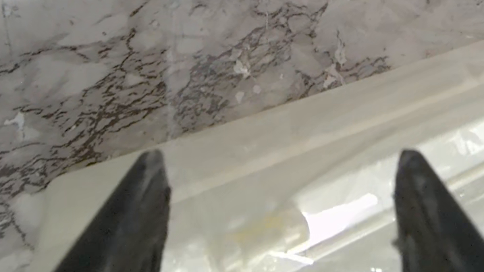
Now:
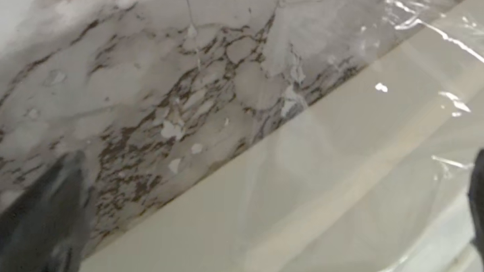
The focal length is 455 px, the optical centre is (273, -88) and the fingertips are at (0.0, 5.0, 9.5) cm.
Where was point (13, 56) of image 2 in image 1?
out of view
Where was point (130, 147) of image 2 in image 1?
[211, 71]
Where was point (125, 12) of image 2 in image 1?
out of view
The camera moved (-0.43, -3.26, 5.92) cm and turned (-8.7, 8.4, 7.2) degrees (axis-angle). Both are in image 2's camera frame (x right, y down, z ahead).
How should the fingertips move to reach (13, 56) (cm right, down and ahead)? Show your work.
Match in image 1: out of view, so can't triangulate
Depth by eye: about 13.4 cm
Right of the camera: about -7.7 cm
Down from the camera: about 4.0 cm
From the fingertips = (right, down, depth) - fingertips = (-7.7, 4.0, 13.4) - (0.0, 5.0, 9.5) = (-7.7, -1.0, 3.9) cm
If I closed now, would that point be between the fingertips? no
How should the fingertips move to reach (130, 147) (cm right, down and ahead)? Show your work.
Match in image 1: (211, 71)
Lens distortion: small
Corrected for the turn = (211, 71) rotated by (8.7, -8.4, -7.2) degrees = (161, 11)
Disparity in y = 11 - 147 = -136 px
Pixels from centre = 11 - (-88) = 99 px
Depth = (focal length * move down - pixels from centre * move ahead) / disparity = (455 * (-3.26) - 99 * 5.92) / (-136) = (-1483.3 - 586.08) / (-136) = -2069.38 / (-136) = 15.2 cm
Right of the camera: about -4.8 cm
Down from the camera: about 7.4 cm
From the fingertips = (right, down, depth) - fingertips = (-4.8, 7.4, 15.2) - (0.0, 5.0, 9.5) = (-4.8, 2.4, 5.7) cm
If I closed now, would that point be between the fingertips? no
